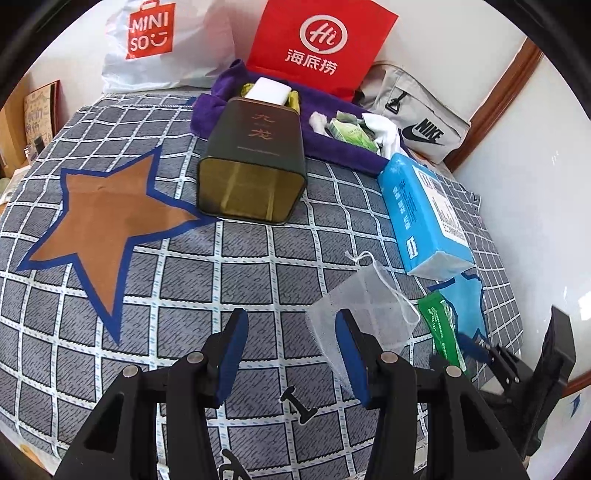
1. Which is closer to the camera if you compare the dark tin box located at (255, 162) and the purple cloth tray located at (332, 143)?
the dark tin box
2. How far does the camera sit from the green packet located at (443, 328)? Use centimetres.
19.8 cm
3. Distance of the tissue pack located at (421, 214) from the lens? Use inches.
8.3 in
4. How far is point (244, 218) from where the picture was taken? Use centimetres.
19.0 cm
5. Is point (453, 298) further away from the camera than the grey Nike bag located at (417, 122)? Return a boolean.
false
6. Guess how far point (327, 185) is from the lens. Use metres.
0.253 m
